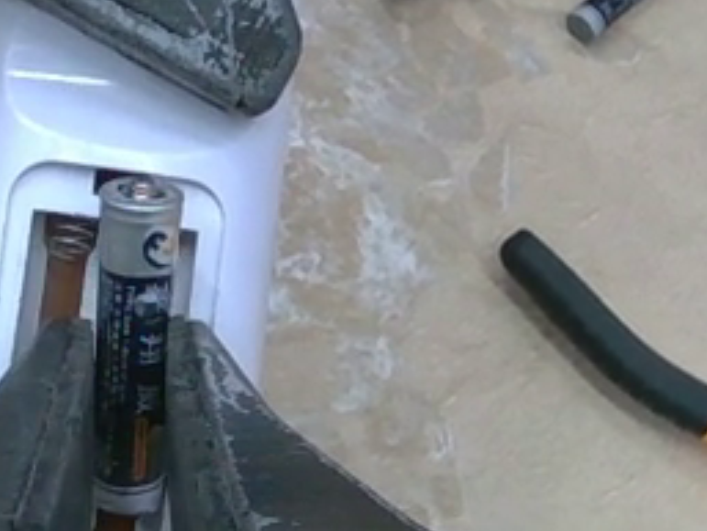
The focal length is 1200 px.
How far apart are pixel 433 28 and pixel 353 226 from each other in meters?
0.066

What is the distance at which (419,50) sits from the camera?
0.335 metres

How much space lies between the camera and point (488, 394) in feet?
0.988

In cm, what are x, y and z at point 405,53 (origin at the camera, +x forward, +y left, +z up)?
(33.5, -1.4, 5.9)

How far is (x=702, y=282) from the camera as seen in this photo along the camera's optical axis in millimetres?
319

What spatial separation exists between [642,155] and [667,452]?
78mm

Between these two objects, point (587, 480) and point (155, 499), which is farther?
point (587, 480)

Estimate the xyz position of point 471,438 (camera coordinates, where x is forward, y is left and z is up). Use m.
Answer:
(0.297, -0.026, -0.040)

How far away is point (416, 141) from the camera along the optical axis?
12.79 inches

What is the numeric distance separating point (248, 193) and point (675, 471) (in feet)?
0.576

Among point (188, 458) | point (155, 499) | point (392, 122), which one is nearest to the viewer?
point (188, 458)

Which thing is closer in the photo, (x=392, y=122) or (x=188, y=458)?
(x=188, y=458)

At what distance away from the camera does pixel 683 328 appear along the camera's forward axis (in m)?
0.313

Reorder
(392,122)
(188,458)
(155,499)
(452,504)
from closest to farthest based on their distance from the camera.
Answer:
(188,458) < (155,499) < (452,504) < (392,122)

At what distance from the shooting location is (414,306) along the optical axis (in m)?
0.308

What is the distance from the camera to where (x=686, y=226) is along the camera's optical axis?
1.063ft

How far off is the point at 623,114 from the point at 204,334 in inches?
8.87

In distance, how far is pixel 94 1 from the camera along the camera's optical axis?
0.463 ft

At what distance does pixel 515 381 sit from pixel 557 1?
0.370ft

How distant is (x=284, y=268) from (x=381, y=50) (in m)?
0.071

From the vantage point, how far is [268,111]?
6.26 inches

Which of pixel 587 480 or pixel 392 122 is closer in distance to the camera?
pixel 587 480

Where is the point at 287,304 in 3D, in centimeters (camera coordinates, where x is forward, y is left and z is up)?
(30.4, 1.7, -0.9)
